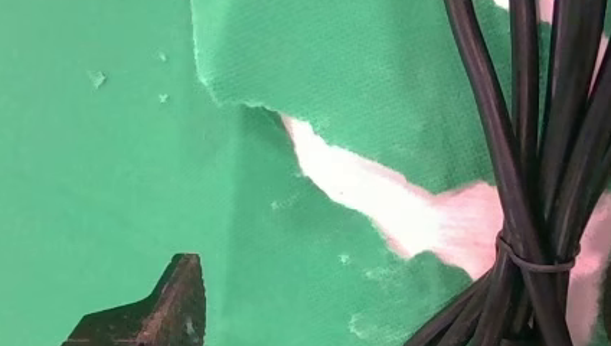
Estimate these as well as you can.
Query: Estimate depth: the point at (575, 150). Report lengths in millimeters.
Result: 129
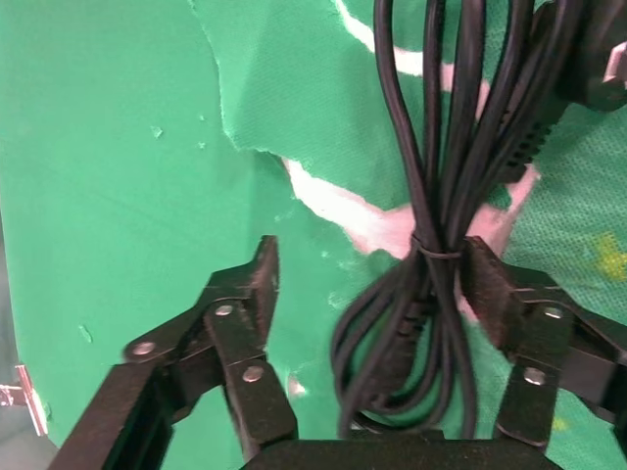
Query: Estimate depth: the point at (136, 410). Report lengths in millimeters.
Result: 89
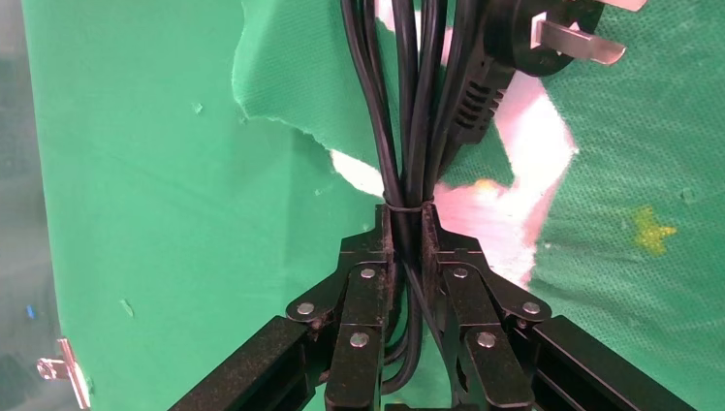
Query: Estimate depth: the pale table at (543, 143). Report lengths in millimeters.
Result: 154
